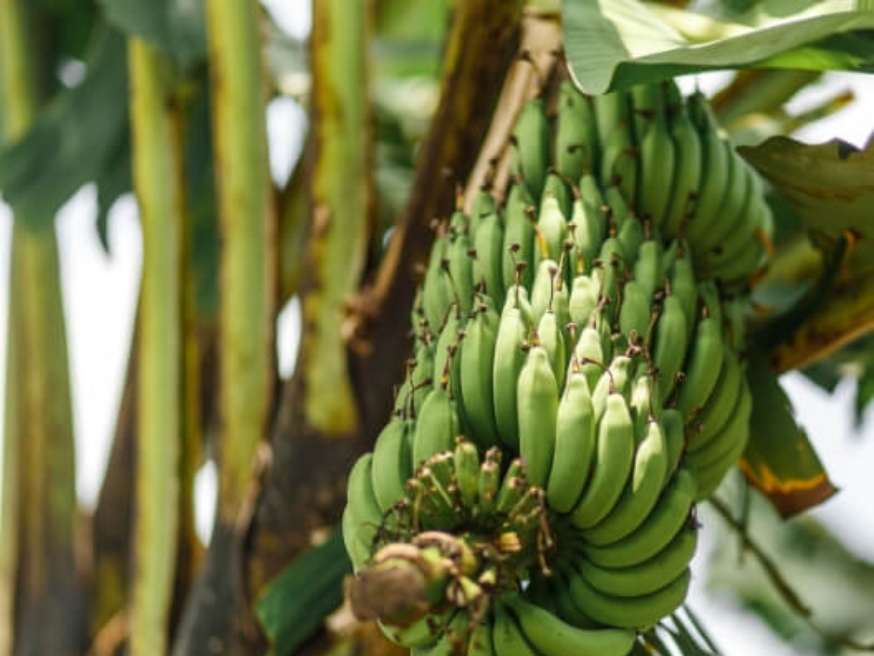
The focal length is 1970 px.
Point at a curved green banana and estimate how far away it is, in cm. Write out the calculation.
Position in the image: (509, 368)
Edge pixels: (505, 444), (513, 289)
Span in the image = √((513 − 505)² + (444 − 289)²) = 155 px
Physical span ≈ 14.5 cm
Depth = focal length × physical span / span in the image = 1970 × 14.5 / 155 = 184.3 cm
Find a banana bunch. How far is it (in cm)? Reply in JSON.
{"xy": [561, 401], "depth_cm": 181.0}
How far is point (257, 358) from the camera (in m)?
2.647
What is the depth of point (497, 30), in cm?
240.0
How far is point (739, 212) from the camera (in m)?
2.172
